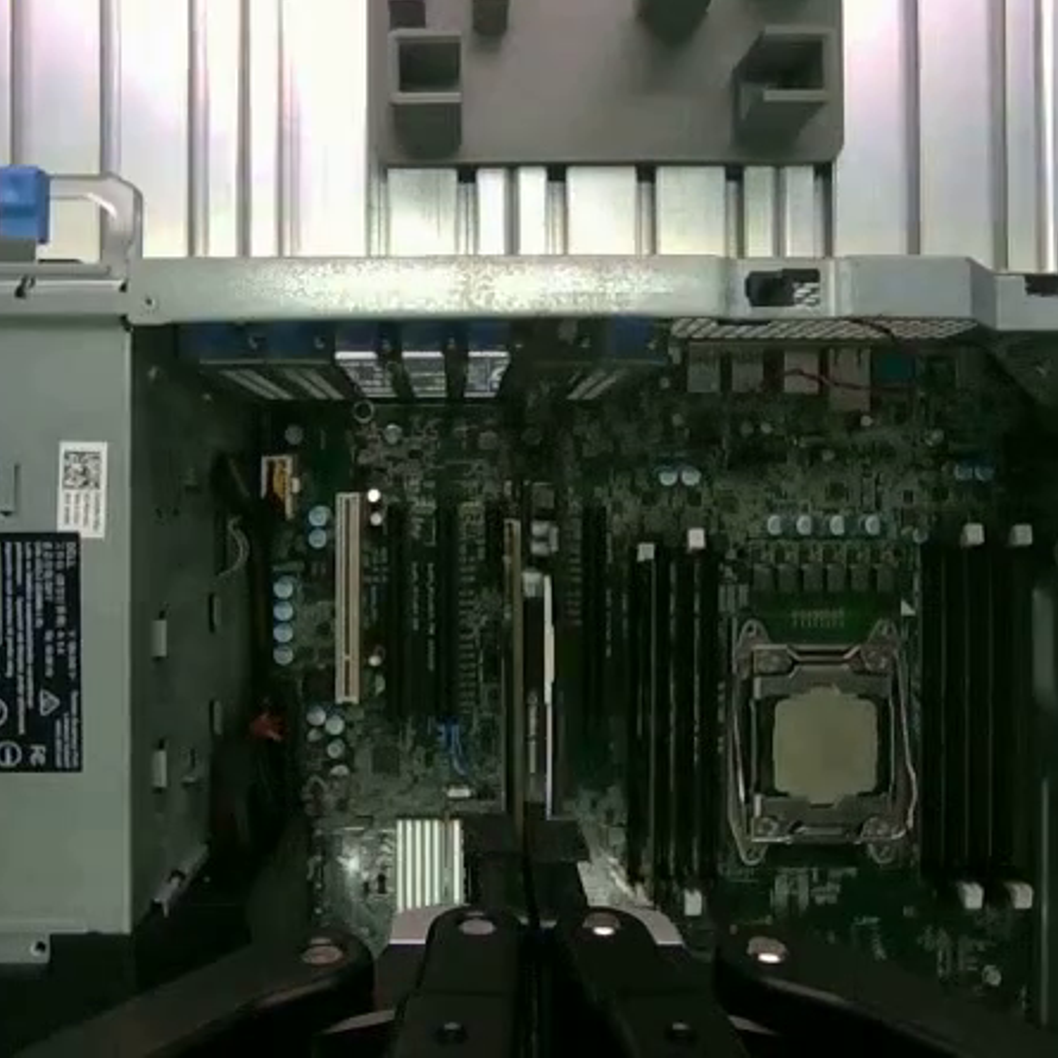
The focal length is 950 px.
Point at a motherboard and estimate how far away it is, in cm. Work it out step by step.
Position in the image: (683, 605)
Edges: (285, 682), (1017, 668)
Span in pixels = √((1017 - 285)² + (682 - 668)²) = 732 px
True span ≈ 30.8 cm
Depth = focal length · true span / span in pixels = 950 · 30.8 / 732 = 40.0 cm
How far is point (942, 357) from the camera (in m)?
0.389
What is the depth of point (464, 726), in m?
0.393
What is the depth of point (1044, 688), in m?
0.391
